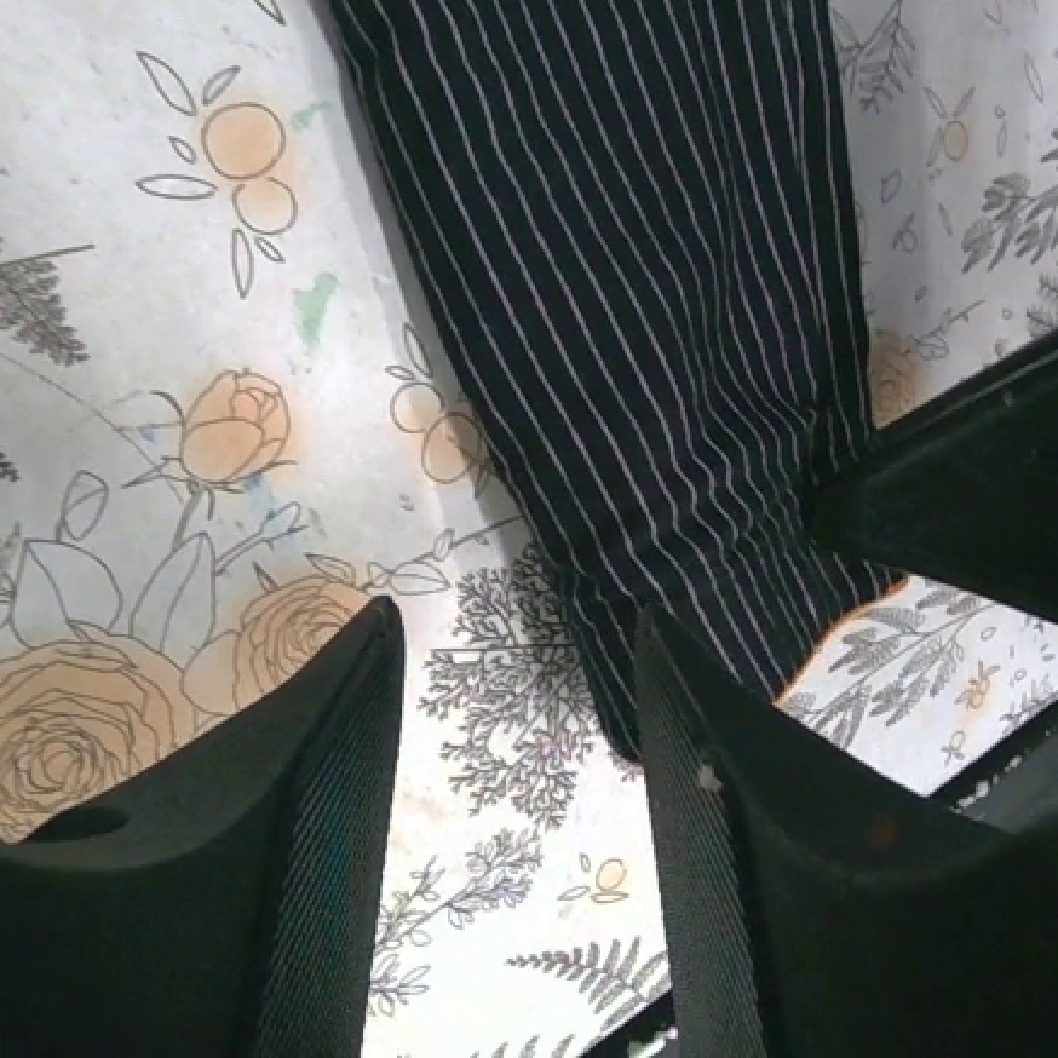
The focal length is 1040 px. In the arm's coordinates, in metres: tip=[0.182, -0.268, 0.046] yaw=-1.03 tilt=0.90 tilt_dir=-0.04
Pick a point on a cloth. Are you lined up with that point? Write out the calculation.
Cloth: pixel (587, 39)
Where the gripper would land if lowered vertically: (394, 564)
Offset right in the picture ≈ 0.035 m
Offset up in the picture ≈ 0.091 m
Picture right, in the arm's axes = (cos(yaw), sin(yaw)) = (cos(-1.03), sin(-1.03)) = (0.515, -0.857)
Picture up, in the arm's axes = (-sin(yaw), cos(yaw)) = (0.857, 0.515)
Move = offset right · picture right + offset up · picture up = 0.035 · (0.515, -0.857) + 0.091 · (0.857, 0.515) = (0.096, 0.017) m
Goal = tip + move = (0.182, -0.268) + (0.096, 0.017) = (0.278, -0.251) m
Distance to move = √(0.096² + 0.017²) = 0.097 m
Lined up (within 0.02 m)? 0.097 ≥ 0.02, so no
